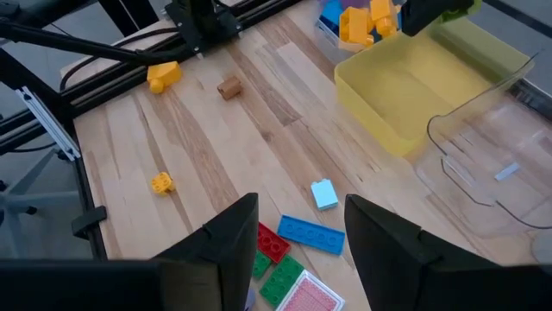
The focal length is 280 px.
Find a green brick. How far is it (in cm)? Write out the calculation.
Pixel: (282, 279)
Opposite edges: (271, 274), (290, 287)
Size in pixels = sqrt((290 - 271)^2 + (287 - 274)^2) = 23 px
Real size ≈ 3.0 cm
Depth = focal length * real size / size in pixels = 280 * 3.0 / 23 = 36.5 cm
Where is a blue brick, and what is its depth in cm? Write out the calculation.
Pixel: (302, 231)
Opposite edges: (279, 224), (342, 244)
Size in pixels = sqrt((342 - 279)^2 + (244 - 224)^2) = 66 px
Real size ≈ 9.6 cm
Depth = focal length * real size / size in pixels = 280 * 9.6 / 66 = 40.7 cm
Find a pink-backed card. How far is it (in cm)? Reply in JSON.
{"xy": [309, 297], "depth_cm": 36.6}
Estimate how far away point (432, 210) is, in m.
0.413
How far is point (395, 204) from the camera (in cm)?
42.5
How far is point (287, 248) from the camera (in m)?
0.396
